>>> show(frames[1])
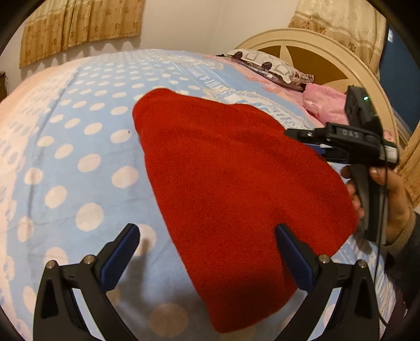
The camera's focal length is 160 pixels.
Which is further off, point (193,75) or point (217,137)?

point (193,75)

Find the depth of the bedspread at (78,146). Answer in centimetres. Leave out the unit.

16.8

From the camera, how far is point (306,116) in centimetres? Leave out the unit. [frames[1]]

48.4

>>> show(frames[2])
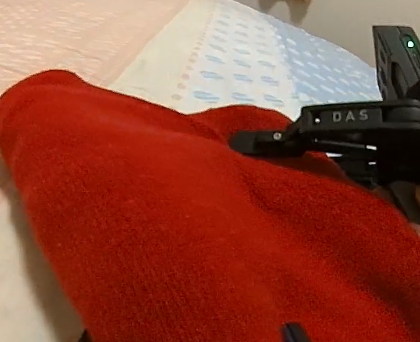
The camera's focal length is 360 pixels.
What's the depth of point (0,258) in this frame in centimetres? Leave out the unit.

15.3

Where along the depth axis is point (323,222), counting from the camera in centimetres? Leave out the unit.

14.8

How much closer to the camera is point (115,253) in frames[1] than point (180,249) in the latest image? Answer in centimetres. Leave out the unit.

3.0

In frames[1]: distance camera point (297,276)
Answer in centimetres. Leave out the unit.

6.8

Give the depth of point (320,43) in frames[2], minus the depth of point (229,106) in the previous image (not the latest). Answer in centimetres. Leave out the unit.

98.4

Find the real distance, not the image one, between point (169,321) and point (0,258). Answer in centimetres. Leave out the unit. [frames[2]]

11.4

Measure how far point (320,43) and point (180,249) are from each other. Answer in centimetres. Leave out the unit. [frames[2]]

126.7

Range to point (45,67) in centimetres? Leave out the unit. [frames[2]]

34.0

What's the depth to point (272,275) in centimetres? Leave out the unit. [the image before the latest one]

9.1

